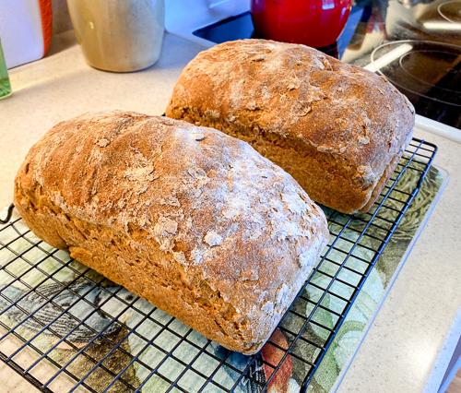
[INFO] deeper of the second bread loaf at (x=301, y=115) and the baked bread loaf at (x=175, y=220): second bread loaf
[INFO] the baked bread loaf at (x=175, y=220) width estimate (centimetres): 12.0
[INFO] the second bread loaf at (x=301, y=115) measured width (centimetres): 9.4
